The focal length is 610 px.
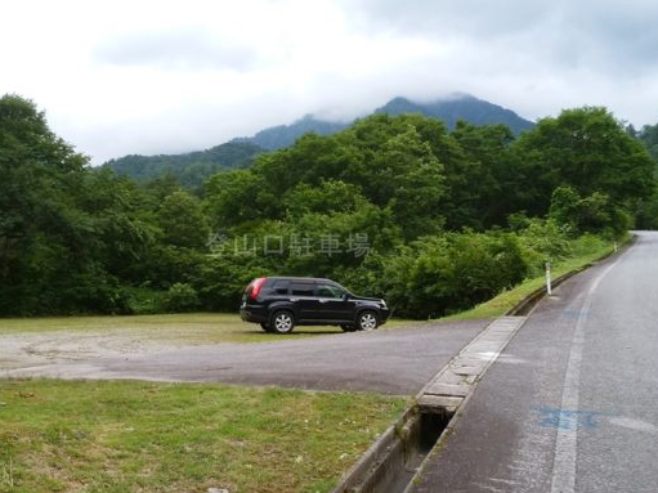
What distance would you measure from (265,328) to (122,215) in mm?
20109

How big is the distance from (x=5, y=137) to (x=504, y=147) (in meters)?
52.6

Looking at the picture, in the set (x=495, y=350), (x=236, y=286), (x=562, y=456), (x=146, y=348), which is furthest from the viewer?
(x=236, y=286)

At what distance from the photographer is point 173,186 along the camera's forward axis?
60.7 m

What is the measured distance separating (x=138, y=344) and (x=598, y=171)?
54.8 meters

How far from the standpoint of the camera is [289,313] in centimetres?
1849

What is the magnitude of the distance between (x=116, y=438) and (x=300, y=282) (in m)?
13.4

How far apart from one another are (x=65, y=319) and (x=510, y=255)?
20189 mm

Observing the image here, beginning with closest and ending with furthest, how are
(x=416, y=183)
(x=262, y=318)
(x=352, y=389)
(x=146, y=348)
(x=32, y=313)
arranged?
(x=352, y=389), (x=146, y=348), (x=262, y=318), (x=32, y=313), (x=416, y=183)

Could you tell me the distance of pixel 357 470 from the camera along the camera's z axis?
495 centimetres

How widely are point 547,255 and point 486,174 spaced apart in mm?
28378

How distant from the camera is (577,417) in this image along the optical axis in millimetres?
6606

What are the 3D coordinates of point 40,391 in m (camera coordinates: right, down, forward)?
(-3.69, 1.86, 7.51)

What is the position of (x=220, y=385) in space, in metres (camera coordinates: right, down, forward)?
(-1.48, 1.90, 8.18)

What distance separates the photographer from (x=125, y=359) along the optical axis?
11250 mm

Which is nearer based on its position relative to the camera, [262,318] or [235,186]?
[262,318]

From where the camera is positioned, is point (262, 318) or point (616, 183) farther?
point (616, 183)

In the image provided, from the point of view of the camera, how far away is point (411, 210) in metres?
45.6

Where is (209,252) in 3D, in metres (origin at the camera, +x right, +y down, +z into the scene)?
(-8.31, 0.44, 41.50)

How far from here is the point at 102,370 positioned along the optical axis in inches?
386

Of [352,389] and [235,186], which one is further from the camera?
[235,186]

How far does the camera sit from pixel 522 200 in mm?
63346

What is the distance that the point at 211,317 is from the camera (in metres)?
31.7
